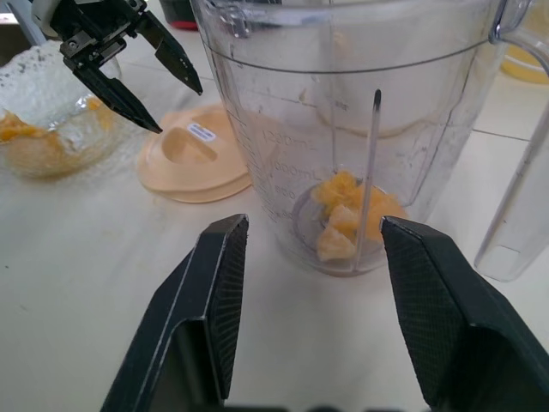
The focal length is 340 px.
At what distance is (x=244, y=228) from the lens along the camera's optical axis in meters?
0.095

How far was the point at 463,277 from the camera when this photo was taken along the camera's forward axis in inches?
2.50

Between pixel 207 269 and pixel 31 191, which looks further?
pixel 31 191

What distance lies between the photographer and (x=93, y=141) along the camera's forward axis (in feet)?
1.156

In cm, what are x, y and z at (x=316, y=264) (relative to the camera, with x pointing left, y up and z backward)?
(-3.0, -3.9, -22.8)

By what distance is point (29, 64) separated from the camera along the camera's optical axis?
15.55 inches

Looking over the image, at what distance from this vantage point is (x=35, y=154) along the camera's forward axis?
1.044ft

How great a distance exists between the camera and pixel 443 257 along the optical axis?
69mm

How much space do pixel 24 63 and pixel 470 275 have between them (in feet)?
1.640

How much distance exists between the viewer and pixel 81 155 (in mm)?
352

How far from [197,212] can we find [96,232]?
91 millimetres

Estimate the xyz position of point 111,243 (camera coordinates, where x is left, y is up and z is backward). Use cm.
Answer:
(13.4, -3.1, -28.1)

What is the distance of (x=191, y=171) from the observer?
0.306 m

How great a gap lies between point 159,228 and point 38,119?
0.833ft

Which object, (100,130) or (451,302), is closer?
(451,302)

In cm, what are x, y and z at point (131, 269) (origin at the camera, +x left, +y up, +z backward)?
(10.8, -4.9, -26.0)

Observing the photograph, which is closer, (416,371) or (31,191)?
(416,371)

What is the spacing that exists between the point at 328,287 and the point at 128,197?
20.5cm

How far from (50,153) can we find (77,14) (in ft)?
0.456

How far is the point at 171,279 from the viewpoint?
0.067 m

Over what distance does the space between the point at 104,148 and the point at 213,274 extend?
0.357 meters
